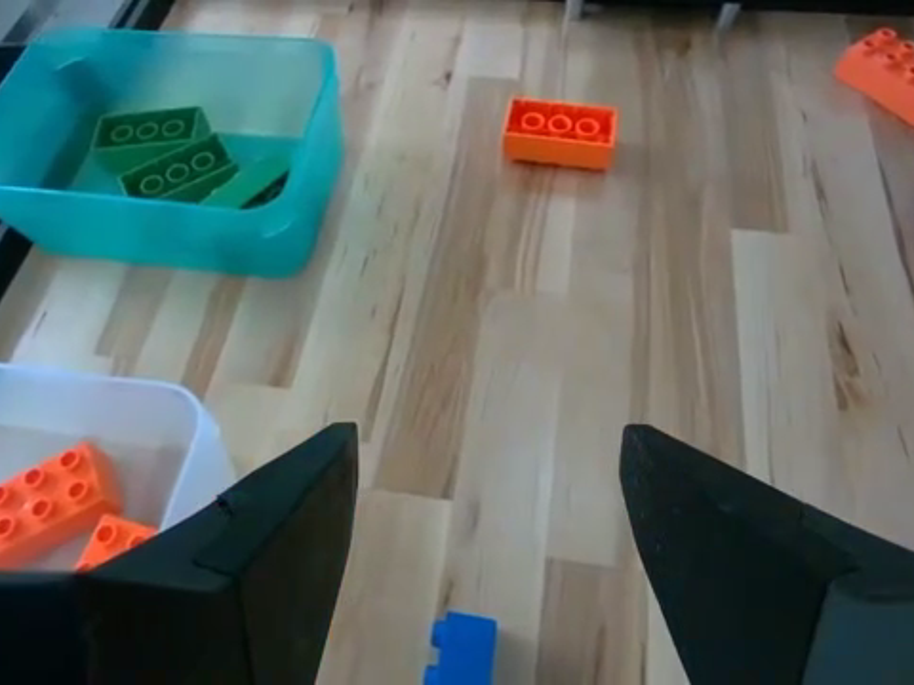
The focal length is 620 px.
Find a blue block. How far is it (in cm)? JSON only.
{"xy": [459, 645], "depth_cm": 22.7}
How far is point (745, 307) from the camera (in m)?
0.32
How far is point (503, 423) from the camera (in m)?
0.30
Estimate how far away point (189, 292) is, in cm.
34.7
